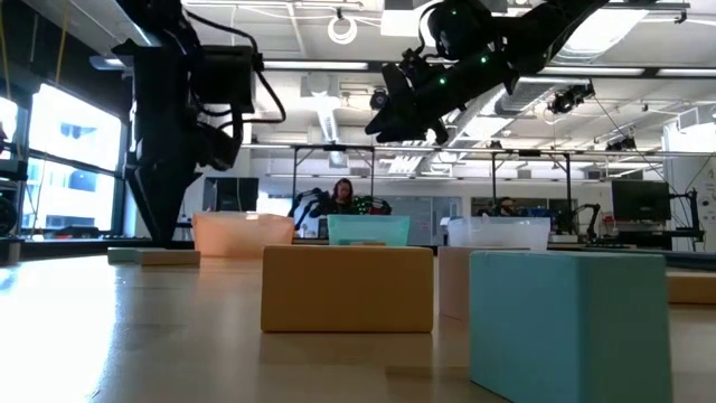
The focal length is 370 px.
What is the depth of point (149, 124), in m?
0.388
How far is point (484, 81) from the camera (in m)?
0.492
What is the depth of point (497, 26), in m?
0.473
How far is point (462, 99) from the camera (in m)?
0.512
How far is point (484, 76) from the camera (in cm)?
48.9
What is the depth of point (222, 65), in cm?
40.6
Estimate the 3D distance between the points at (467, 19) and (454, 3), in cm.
3.0
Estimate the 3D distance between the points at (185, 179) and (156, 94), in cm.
9.8
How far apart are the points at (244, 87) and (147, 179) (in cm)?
14.4
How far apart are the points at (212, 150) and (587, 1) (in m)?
0.480
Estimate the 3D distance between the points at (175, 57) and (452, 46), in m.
0.358
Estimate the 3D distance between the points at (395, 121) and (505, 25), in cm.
18.3
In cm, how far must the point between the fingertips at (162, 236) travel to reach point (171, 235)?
3.1
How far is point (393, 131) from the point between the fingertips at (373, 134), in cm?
3.3
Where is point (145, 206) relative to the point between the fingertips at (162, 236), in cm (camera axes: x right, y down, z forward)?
-2.9, -3.4, 1.7
